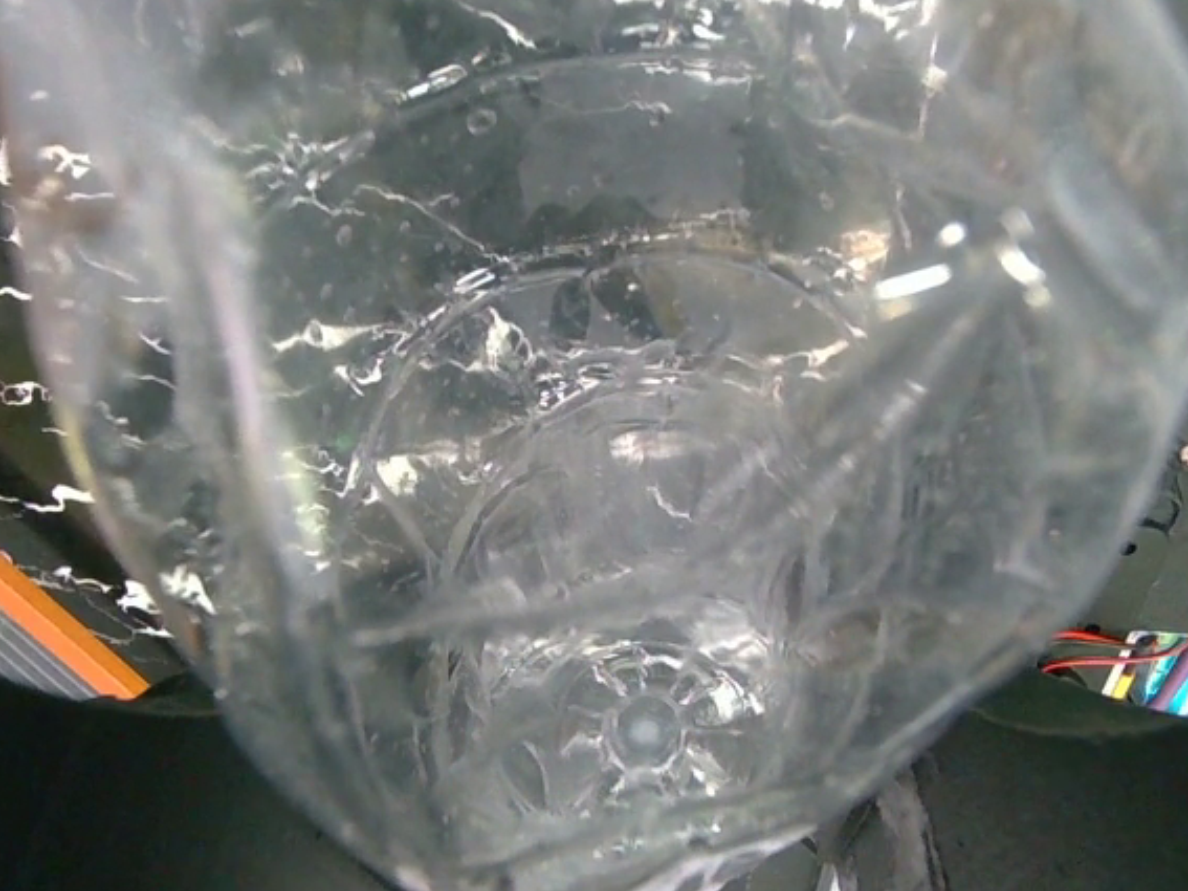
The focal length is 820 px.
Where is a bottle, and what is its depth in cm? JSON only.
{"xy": [619, 353], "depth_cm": 28.2}
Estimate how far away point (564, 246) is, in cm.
26.9
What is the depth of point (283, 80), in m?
0.257
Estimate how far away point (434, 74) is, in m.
0.251
